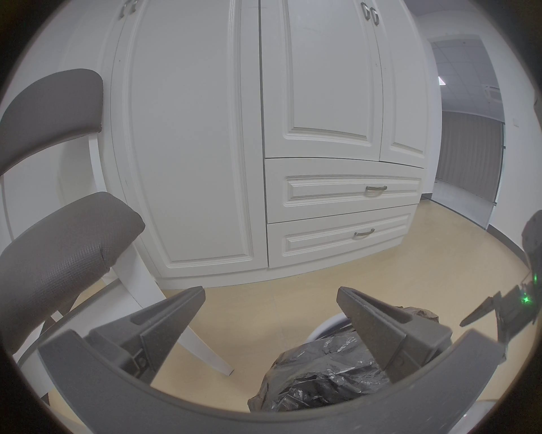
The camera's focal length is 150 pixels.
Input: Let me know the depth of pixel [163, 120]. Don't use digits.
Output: ten inches
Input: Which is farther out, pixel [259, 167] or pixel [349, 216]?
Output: pixel [349, 216]
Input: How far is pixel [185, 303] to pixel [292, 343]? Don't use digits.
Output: seventeen inches
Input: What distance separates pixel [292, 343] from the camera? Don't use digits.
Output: thirteen inches
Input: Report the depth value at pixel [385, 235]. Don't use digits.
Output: twenty-three inches
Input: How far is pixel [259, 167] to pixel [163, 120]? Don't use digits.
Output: ten inches
